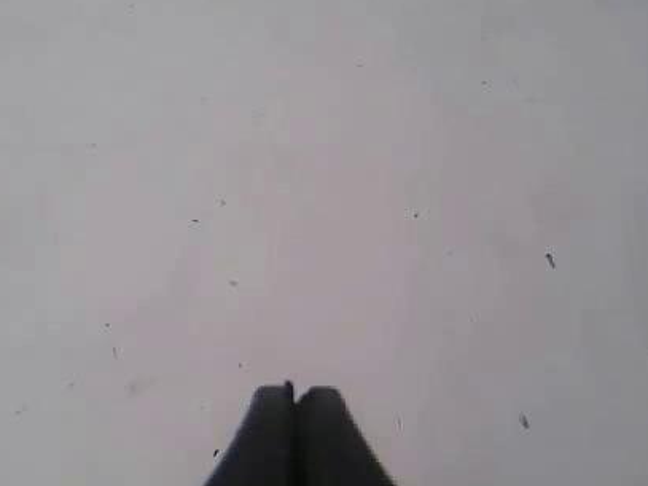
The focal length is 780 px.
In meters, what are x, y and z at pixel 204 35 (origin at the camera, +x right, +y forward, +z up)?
(-0.067, 0.433, 0.115)

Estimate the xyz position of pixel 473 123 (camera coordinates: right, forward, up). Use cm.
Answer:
(7.2, 38.1, 5.8)

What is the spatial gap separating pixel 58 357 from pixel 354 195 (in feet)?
0.460

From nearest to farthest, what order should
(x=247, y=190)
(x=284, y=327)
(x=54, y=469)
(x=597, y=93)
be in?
1. (x=54, y=469)
2. (x=284, y=327)
3. (x=247, y=190)
4. (x=597, y=93)

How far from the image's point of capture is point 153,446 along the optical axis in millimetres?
251

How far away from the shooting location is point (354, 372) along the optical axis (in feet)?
0.897

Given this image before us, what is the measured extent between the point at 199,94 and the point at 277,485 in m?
0.326

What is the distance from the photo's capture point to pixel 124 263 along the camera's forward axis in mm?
307

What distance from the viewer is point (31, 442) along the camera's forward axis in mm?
250

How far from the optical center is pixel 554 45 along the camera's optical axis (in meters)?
0.435

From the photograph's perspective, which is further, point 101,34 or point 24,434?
point 101,34

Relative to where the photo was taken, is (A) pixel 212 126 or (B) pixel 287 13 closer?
(A) pixel 212 126

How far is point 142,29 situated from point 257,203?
162mm

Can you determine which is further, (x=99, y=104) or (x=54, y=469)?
(x=99, y=104)

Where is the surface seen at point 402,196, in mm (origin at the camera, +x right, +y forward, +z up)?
(34, 341, 20)

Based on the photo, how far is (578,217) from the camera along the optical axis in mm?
335

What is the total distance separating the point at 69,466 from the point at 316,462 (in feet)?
0.584

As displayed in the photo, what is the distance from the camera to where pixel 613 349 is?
0.938ft

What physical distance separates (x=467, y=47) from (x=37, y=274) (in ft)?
0.851

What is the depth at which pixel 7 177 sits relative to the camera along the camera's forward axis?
34.0cm

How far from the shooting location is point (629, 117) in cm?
38.7

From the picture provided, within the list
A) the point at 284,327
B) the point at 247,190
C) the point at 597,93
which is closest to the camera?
the point at 284,327

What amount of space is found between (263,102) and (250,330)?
0.145 meters
